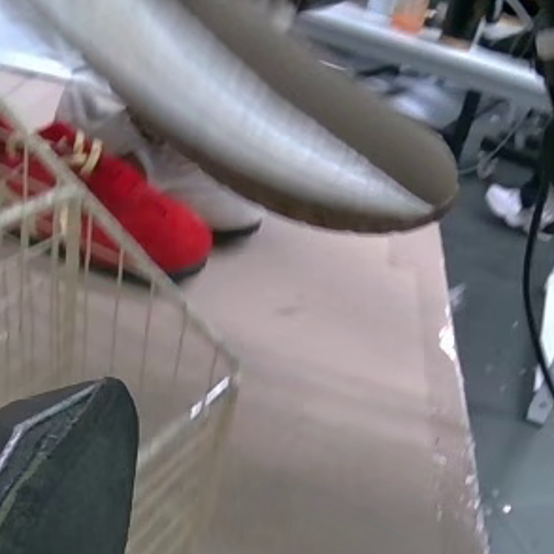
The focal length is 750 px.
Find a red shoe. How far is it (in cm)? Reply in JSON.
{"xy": [176, 238], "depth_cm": 43.2}
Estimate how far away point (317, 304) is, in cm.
46.5
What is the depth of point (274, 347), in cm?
41.6
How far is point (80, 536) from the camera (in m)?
0.075
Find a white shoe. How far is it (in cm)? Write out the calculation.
Location: (87, 106)
Edges: (66, 90), (255, 231)
Span in the image = sqrt((255 - 66)^2 + (231 - 90)^2) = 236 px
True span: about 15.3 cm
Depth = focal length * true span / span in the image = 750 * 15.3 / 236 = 48.6 cm
